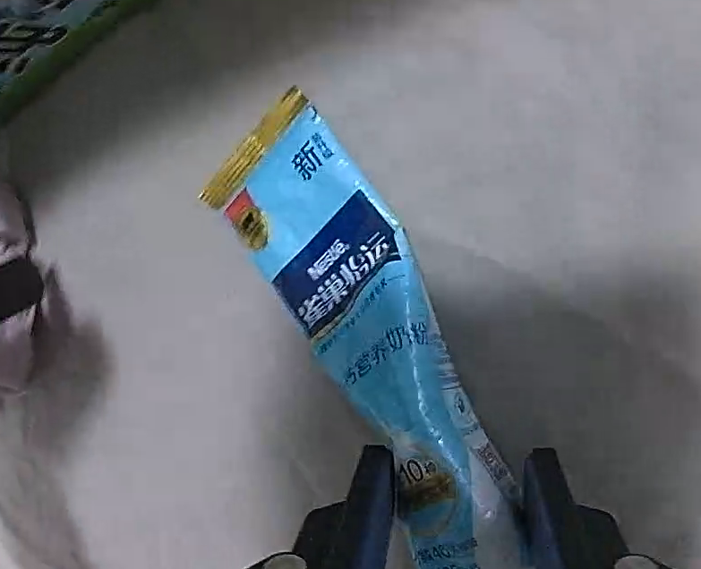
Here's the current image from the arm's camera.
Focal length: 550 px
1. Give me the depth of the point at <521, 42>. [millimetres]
104 mm.
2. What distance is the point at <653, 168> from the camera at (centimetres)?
9.7 cm.
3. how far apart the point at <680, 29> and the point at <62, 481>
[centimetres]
25.8 cm.
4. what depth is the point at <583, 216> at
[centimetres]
10.5 cm.
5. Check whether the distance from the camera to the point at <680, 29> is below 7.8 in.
Yes.
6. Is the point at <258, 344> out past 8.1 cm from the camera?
Yes.
